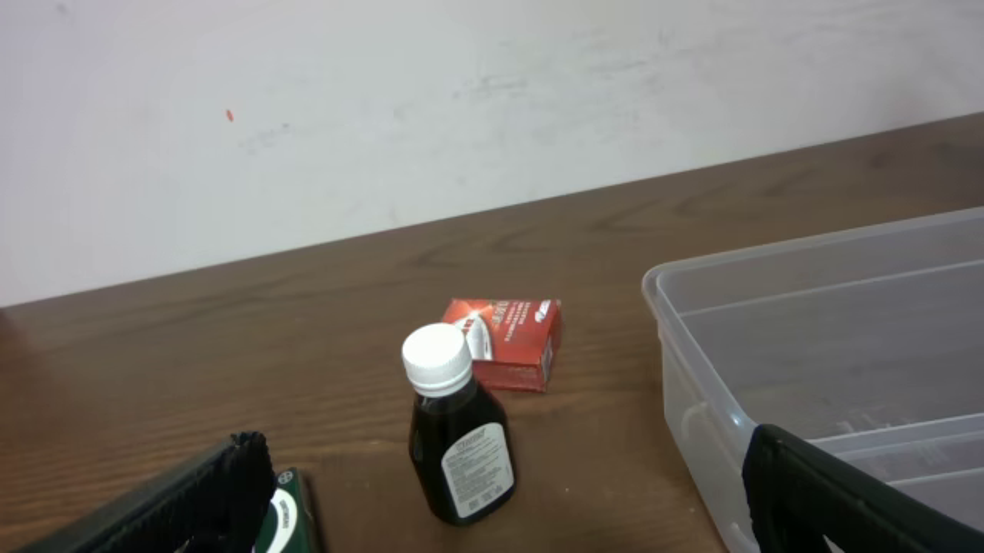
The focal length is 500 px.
the red box near (511, 327) is the destination; in depth from the camera, the white cap near (435, 347) goes farther
To line up with the gripper, the white cap near (435, 347) must be moved to the right in this image.
In the image, the sideways direction toward the red box near (511, 327) for the gripper is right.
